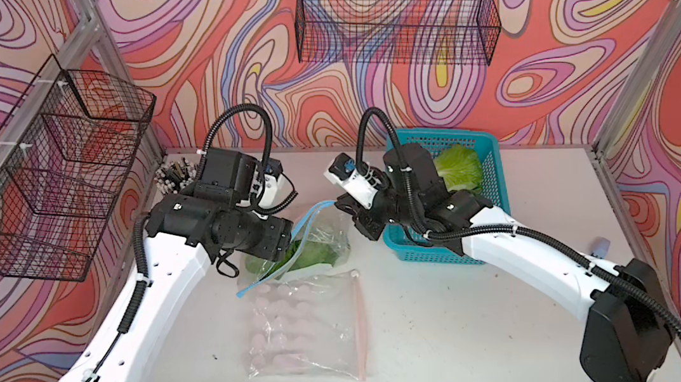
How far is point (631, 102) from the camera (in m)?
1.136
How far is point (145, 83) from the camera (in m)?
1.105
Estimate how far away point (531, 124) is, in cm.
122.2
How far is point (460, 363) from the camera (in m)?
0.872
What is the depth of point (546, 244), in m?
0.549
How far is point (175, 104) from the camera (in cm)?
115.2
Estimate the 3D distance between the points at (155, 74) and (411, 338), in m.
0.819
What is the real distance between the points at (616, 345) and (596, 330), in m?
0.022
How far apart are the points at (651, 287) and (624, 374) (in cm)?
9.5
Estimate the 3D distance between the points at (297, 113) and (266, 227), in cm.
55.4
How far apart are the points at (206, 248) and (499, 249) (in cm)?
34.5
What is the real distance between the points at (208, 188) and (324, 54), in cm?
58.0
